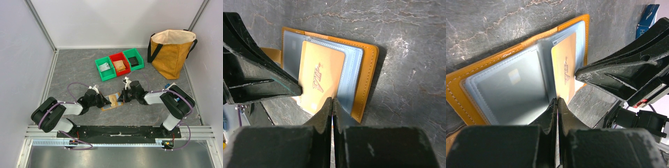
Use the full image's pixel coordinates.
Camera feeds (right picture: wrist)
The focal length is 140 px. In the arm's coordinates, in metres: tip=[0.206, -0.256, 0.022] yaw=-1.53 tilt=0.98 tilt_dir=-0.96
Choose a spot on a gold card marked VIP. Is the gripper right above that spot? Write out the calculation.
Gold card marked VIP: at (566, 64)
Going straight down, the gripper lands at: (546, 97)
Error right in the image ≈ 0.015 m
Error up in the image ≈ 0.038 m
Image right, in the arm's axes = (cos(yaw), sin(yaw)) = (cos(-1.53), sin(-1.53)) = (0.041, -0.999)
Image up, in the arm's axes = (-sin(yaw), cos(yaw)) = (0.999, 0.041)
Move = error right × image right + error up × image up = 0.015 × (0.041, -0.999) + 0.038 × (0.999, 0.041) = (0.039, -0.013) m
Goal = tip + move = (0.206, -0.256) + (0.039, -0.013) = (0.245, -0.269) m
Length of the move = √(0.039² + (-0.013)²) = 0.041 m
Lined up (within 0.02 m)? 0.041 ≥ 0.02, so no
